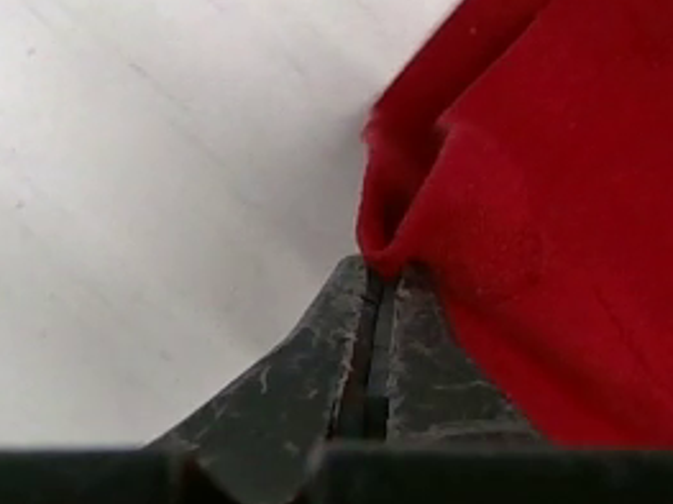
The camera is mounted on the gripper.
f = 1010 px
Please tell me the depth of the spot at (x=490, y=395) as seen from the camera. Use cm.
9.4 cm
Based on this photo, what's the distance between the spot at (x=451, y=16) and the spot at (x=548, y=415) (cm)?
8.9 cm
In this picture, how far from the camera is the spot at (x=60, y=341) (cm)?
23.4 cm
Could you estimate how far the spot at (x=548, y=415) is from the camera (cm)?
21.9 cm
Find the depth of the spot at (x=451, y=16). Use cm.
21.1 cm
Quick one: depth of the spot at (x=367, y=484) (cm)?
3.8 cm
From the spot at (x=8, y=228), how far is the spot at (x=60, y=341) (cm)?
2.8 cm
